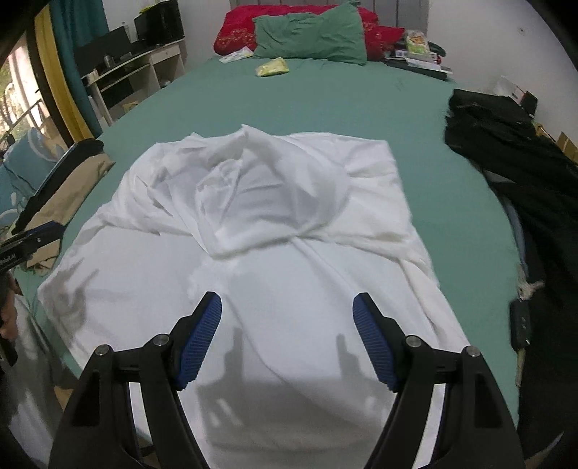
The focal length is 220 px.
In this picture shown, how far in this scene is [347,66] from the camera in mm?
635

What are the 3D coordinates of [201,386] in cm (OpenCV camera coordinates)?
(-7.0, 12.0, 14.0)

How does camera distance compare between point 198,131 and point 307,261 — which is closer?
point 307,261

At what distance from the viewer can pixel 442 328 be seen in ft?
0.484

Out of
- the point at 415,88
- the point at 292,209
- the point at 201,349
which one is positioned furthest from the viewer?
the point at 415,88

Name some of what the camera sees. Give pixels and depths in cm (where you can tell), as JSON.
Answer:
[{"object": "yellow packet", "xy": [271, 66], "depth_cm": 58.6}, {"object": "desk", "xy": [137, 68]}]

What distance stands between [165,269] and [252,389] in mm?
144

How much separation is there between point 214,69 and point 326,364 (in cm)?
116.6

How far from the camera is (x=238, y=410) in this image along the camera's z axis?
0.131 metres

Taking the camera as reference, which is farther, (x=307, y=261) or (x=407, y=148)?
(x=407, y=148)

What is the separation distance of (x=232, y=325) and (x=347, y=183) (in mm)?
198

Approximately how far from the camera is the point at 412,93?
0.474 metres

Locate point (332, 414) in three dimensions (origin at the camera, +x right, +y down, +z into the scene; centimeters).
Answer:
(3.4, 13.3, 12.6)

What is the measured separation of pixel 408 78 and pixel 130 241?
0.952m

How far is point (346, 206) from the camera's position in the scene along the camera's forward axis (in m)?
0.233

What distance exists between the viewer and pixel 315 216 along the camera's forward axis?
226mm

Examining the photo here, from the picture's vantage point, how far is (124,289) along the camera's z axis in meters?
0.189

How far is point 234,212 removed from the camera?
0.788 ft
